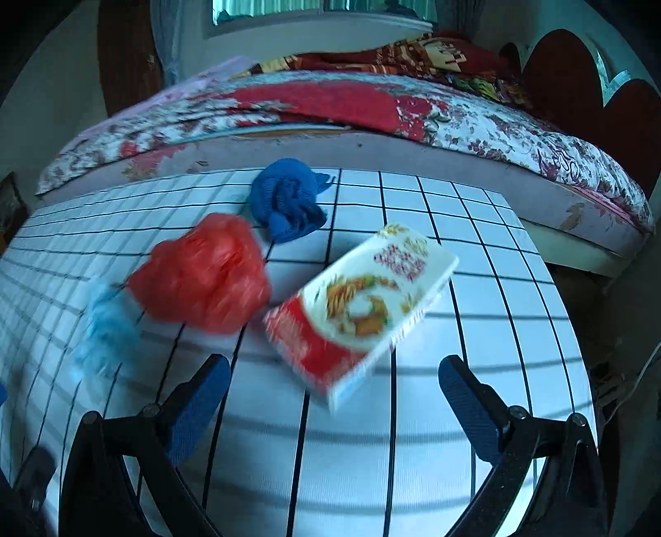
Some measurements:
What's the distance from my viewpoint to the spot at pixel (379, 153)?
A: 0.177m
B: 0.311m
=> B
Calculate the distance from the spot at pixel (350, 84) to the spot at pixel (303, 173).
A: 0.133m
B: 0.287m
=> B
Looking at this photo, what's the depth of the spot at pixel (168, 127)?
A: 0.297m
B: 1.070m
C: 0.564m
=> A
